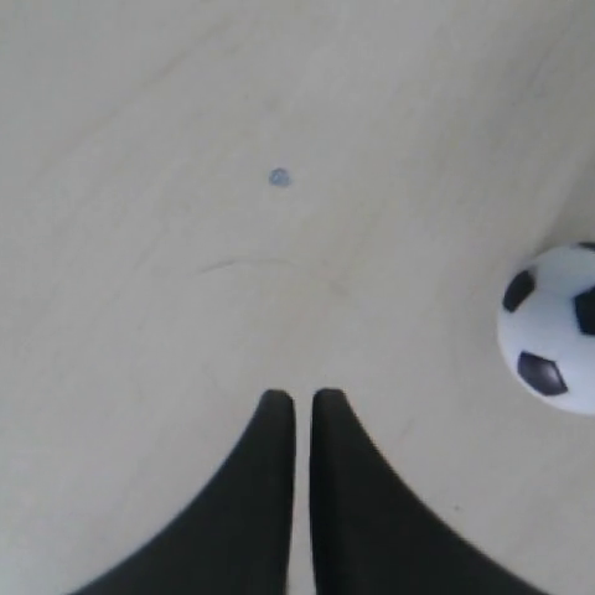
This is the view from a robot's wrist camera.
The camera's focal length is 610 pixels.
Query: Work out how far left or right the ball at pixel (591,316) is from the claw.
a. left 5.4 cm b. right 5.4 cm
Result: b
Query: the depth at the ball at pixel (591,316)?
a. 29.3 cm b. 18.4 cm c. 11.5 cm d. 7.2 cm
Result: c
